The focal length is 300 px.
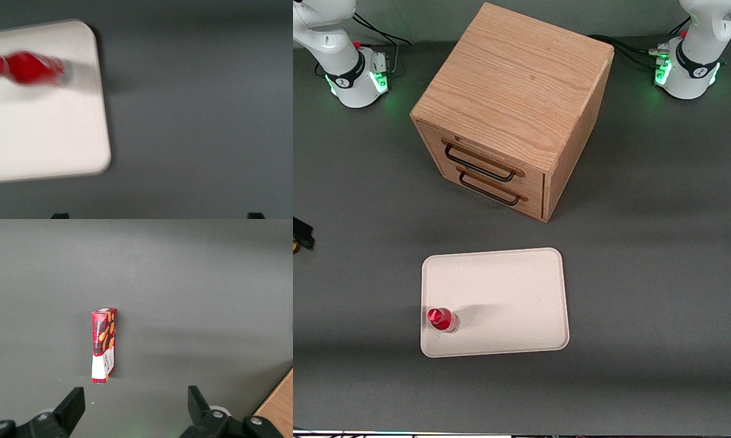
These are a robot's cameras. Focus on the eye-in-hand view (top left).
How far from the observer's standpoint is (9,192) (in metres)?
0.571

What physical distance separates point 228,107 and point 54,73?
11.27 inches

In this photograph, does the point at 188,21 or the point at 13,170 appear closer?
the point at 188,21

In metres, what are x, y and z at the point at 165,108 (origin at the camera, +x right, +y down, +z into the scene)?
(0.033, -0.001, 0.518)

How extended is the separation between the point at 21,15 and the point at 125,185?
351 millimetres

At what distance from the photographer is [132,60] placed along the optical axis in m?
0.522

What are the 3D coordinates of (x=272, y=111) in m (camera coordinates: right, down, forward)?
(0.211, 0.003, 0.487)

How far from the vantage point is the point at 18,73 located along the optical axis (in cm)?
42.2

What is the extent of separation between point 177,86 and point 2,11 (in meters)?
0.334

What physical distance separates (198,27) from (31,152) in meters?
0.370

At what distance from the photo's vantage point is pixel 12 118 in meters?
0.564

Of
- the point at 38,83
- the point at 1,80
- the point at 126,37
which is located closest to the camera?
the point at 38,83

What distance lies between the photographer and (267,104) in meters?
0.488

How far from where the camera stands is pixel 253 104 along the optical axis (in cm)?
49.2

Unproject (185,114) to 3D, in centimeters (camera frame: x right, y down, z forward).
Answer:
(6.8, 0.8, 51.3)

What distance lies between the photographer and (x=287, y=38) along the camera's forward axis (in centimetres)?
47.8

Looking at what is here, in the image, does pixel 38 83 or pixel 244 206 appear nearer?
pixel 38 83

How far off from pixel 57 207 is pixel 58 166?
0.076 metres

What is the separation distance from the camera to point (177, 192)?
20.51 inches

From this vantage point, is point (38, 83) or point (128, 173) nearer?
point (38, 83)

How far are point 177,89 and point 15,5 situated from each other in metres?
0.320

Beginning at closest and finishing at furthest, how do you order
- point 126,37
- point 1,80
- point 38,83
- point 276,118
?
point 38,83, point 276,118, point 126,37, point 1,80

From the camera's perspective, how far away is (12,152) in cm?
56.7
